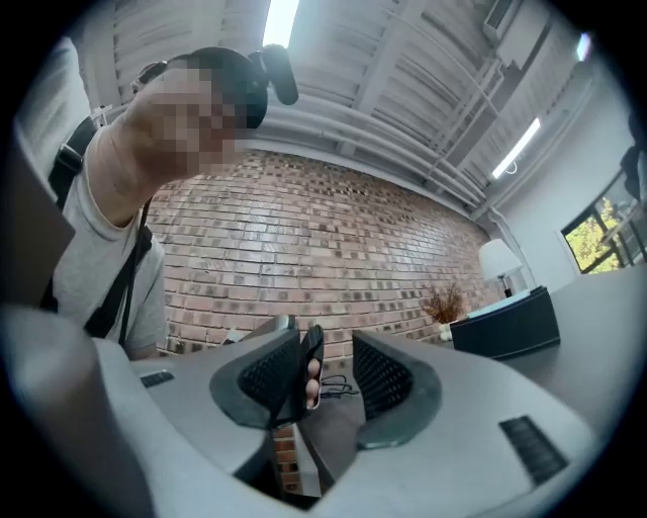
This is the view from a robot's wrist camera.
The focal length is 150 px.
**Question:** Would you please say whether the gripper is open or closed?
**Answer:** It is open.

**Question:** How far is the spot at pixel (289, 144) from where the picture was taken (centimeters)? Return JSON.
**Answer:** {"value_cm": 151.5}

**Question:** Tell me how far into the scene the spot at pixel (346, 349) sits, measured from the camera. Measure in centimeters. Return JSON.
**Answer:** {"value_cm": 57.2}

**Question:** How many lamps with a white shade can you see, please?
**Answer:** There is one lamp with a white shade.

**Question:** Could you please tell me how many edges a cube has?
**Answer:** A cube has twelve edges.

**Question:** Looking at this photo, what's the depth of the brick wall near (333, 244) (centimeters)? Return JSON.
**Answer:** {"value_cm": 83.3}

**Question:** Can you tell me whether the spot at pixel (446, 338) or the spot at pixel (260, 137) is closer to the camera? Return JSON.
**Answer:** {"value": "spot at pixel (446, 338)"}

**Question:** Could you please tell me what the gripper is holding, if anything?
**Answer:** The gripper doesn't appear to be gripping anything, though a person's fingers are holding a dark object near its left jaw.

